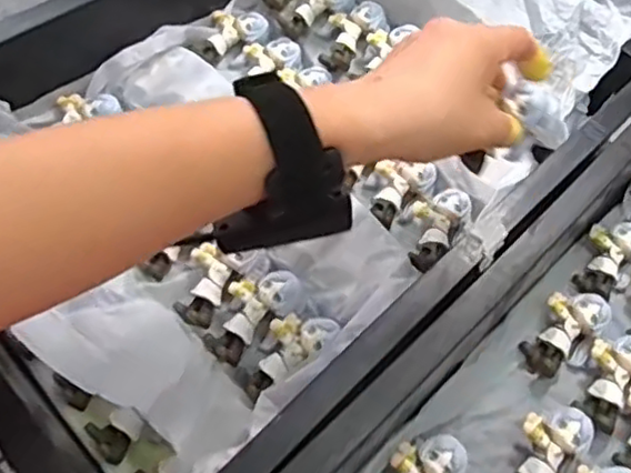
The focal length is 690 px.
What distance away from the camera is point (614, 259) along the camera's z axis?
1.490ft

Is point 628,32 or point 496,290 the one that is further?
point 628,32

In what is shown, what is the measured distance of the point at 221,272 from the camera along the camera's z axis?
0.439 metres

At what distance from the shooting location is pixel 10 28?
0.442 m

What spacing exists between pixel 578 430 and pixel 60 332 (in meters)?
0.294

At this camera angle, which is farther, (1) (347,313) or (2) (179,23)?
(2) (179,23)

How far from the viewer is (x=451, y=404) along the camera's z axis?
419 mm

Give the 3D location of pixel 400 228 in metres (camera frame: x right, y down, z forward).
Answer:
(0.060, -0.007, 0.480)

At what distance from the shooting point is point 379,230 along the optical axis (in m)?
0.447

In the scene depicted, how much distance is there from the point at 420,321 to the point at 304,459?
0.282 feet

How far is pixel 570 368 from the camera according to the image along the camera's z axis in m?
0.443

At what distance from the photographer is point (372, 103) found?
0.984ft

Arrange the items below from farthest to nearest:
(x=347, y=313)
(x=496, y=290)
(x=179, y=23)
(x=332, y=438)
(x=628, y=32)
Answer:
(x=179, y=23) → (x=628, y=32) → (x=347, y=313) → (x=496, y=290) → (x=332, y=438)

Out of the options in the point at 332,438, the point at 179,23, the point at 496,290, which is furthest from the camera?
the point at 179,23

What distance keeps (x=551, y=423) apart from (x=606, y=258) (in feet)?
0.398

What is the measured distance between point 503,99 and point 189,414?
0.783ft

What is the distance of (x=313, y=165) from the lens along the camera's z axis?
0.966 feet

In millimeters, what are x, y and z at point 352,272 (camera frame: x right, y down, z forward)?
(25, 21, 439)

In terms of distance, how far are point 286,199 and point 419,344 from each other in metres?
0.108

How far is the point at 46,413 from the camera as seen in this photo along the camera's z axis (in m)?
0.419

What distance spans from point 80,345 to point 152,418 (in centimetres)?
7.2

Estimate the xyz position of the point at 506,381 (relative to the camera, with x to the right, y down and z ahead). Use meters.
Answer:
(0.120, 0.089, 0.434)

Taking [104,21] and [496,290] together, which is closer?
[496,290]
